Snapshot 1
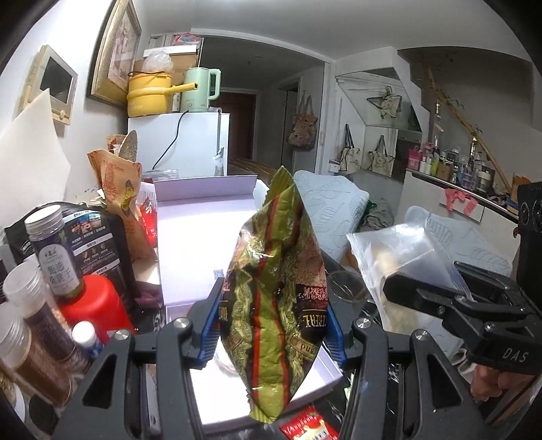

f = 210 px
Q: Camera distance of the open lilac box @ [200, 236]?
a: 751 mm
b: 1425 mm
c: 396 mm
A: c
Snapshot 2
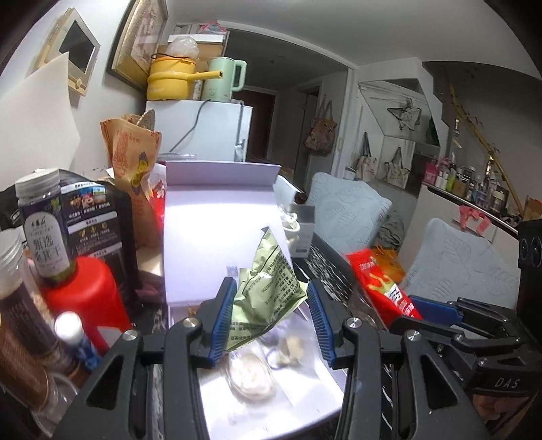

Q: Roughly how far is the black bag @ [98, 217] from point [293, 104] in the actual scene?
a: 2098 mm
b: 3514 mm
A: b
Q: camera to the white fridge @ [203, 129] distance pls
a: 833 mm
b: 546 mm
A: a
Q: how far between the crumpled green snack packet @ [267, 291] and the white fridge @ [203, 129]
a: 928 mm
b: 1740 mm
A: a
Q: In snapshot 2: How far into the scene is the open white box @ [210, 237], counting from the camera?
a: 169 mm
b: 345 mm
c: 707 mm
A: b
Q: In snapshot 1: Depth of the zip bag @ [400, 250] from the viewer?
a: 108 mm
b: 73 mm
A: a
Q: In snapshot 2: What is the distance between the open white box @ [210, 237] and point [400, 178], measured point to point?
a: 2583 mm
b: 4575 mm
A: a
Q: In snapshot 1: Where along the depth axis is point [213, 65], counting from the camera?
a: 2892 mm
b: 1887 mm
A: b
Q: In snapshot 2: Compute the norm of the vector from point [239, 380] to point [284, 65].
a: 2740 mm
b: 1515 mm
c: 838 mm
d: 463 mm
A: a
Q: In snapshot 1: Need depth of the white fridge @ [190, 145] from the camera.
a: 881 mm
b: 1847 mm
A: a
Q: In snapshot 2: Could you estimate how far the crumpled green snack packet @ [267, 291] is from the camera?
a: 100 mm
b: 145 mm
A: a
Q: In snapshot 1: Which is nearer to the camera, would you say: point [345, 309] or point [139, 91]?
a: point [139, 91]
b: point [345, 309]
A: b
